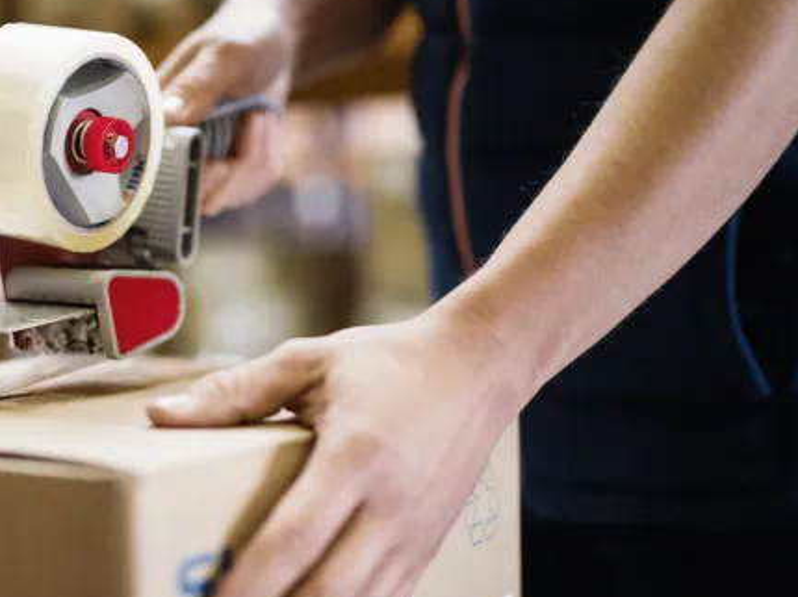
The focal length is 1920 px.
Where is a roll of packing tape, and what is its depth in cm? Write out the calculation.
Pixel: (52, 136)
Opposite edges: (25, 25), (84, 251)
Size in the image = sqrt((84 - 25)**2 + (251 - 25)**2) = 234 px
Physical size ~ 10.0 cm
Distance from the camera = focal length * physical size / size in the image = 1920 * 10.0 / 234 = 82.1 cm
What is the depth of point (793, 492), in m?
0.912
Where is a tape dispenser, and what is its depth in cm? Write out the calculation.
Pixel: (77, 188)
Opposite edges: (47, 28), (110, 355)
Size in the image = sqrt((110 - 47)**2 + (355 - 28)**2) = 333 px
Physical size ~ 14.8 cm
Distance from the camera = focal length * physical size / size in the image = 1920 * 14.8 / 333 = 85.3 cm
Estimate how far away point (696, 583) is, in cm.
94.6
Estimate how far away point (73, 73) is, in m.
0.826
